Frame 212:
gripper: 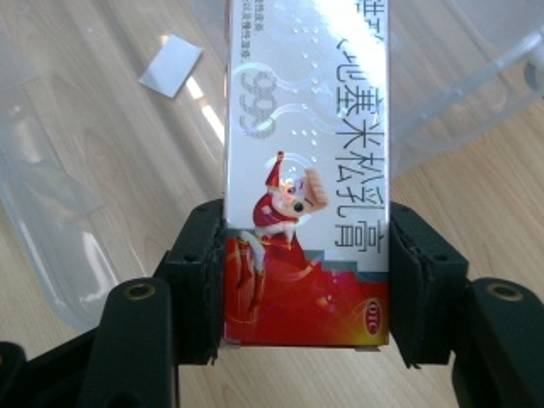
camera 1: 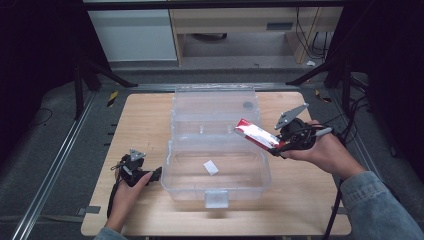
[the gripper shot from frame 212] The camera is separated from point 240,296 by 8.9 centimeters.
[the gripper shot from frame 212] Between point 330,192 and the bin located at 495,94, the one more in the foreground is point 330,192.
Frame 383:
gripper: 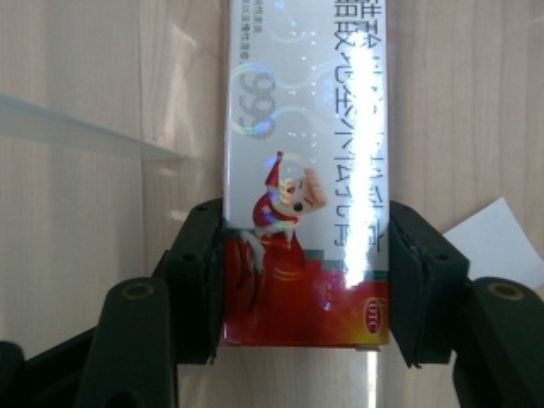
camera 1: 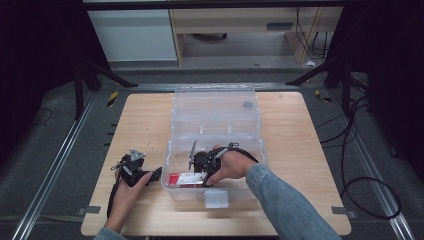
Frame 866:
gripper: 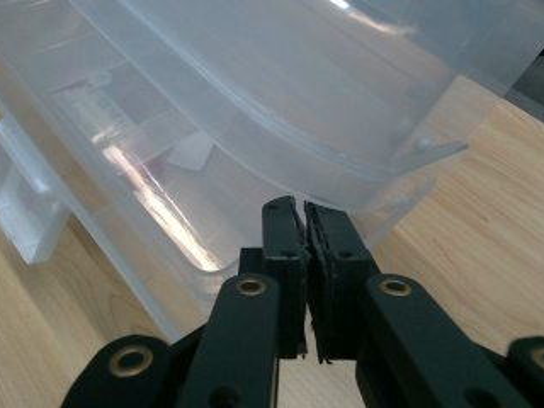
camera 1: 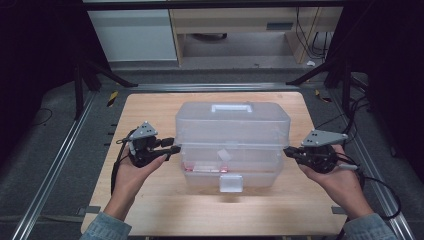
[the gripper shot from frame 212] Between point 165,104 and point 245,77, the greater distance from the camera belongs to point 165,104.
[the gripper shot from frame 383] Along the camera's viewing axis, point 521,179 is 12.9 centimeters out.
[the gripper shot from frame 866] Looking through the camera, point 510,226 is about 33.6 centimeters away.
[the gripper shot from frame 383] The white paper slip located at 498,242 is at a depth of 12.8 centimeters.
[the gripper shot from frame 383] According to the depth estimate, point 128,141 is 13.2 centimeters from the camera.
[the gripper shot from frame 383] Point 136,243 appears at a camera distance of 13.6 centimeters.
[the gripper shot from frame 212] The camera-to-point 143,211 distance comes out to 27.3 centimeters.
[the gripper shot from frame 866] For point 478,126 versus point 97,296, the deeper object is point 478,126.
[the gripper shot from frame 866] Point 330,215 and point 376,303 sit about 4.7 centimeters from each other.
